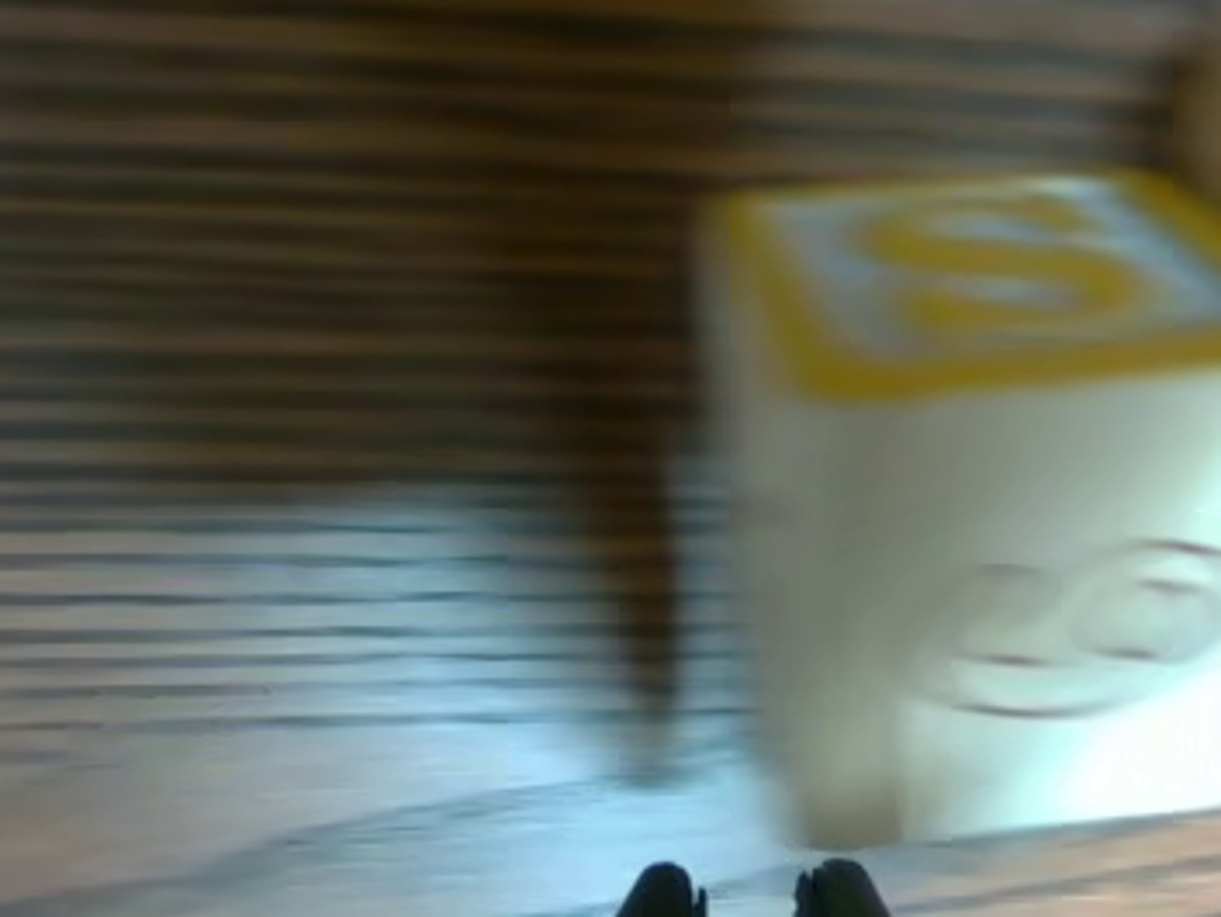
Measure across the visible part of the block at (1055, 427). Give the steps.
Physical span ≈ 4.1 cm
Endpoints: (1033, 177), (1091, 818)
Apparent span = sqrt((1091 - 1033)^2 + (818 - 177)^2) = 644 px
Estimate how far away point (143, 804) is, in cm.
9.8
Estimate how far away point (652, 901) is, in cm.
8.4
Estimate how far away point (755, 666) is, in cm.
9.6
